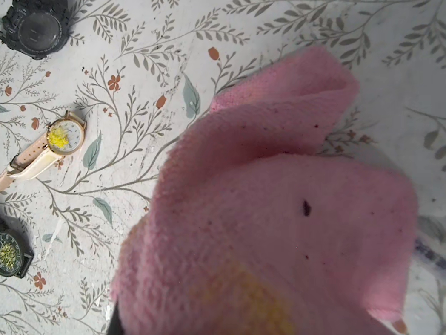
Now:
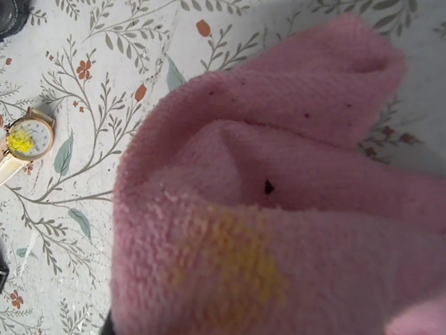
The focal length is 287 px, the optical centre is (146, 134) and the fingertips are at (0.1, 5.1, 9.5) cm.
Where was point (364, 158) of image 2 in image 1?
[336, 157]
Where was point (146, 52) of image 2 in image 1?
[167, 70]
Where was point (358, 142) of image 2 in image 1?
[330, 141]
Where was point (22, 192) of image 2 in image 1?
[52, 184]
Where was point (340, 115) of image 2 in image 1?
[317, 125]
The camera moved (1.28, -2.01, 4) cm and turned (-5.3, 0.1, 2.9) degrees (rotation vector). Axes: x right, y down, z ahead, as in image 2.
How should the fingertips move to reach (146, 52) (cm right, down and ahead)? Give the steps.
Same point in image 1: (167, 70)
Lens distortion: small
Without the rotation = (167, 70) rotated by (5.3, -0.1, -2.9) degrees = (163, 40)
Shift in x = 163 - 146 = 17 px
Pixels from centre = 163 - 146 = 17 px
Depth = (focal length * move right - pixels from centre * move ahead) / shift = (287 * 1.28 - 17 * 4) / 17 = (367.36 - 68) / 17 = 299.36 / 17 = 17.6 cm
Right of the camera ≈ 0.0 cm
Down from the camera ≈ -4.7 cm
Offset = (right, down, depth) - fingertips = (0.0, -4.7, 17.6) - (0.1, 5.1, 9.5) = (-0.1, -9.8, 8.1) cm
Between the fingers? no
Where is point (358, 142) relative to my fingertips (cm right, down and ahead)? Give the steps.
Same point in image 1: (330, 141)
Lens distortion: small
Without the rotation = (330, 141) rotated by (5.3, -0.1, -2.9) degrees = (329, 105)
Shift in y = 105 - 142 = -37 px
Pixels from centre = 105 - 134 = -29 px
Depth = (focal length * move down - pixels from centre * move ahead) / shift = (287 * (-2.01) - (-29) * 4) / (-37) = (-576.87 - (-116)) / (-37) = -460.87 / (-37) = 12.5 cm
Right of the camera = (x - centre x) * depth / focal length = (358 - 146) * 12.5 / 287 = 9.2 cm
Down from the camera = (y - centre y) * depth / focal length = (142 - 134) * 12.5 / 287 = 0.3 cm
Offset = (right, down, depth) - fingertips = (9.2, 0.3, 12.5) - (0.1, 5.1, 9.5) = (9.1, -4.8, 3.0) cm
Between the fingers? no
